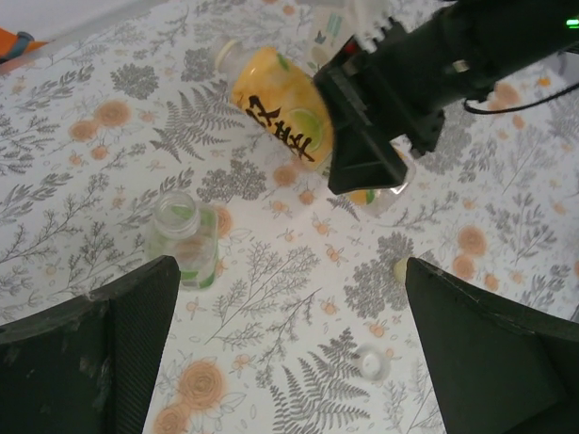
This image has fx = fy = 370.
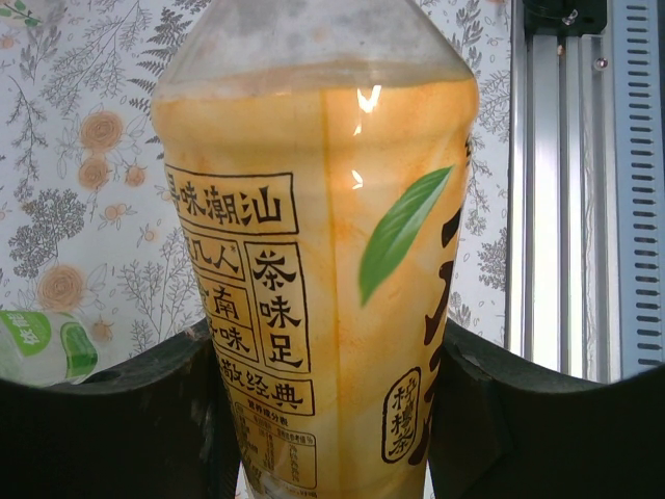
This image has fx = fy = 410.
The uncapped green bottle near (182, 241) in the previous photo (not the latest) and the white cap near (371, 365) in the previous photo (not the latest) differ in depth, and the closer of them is the uncapped green bottle.
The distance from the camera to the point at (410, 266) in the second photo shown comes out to 75 mm.
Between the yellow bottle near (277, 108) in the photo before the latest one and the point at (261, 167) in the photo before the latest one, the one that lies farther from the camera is the point at (261, 167) in the photo before the latest one.
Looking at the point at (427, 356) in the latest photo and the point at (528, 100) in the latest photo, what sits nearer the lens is the point at (427, 356) in the latest photo.
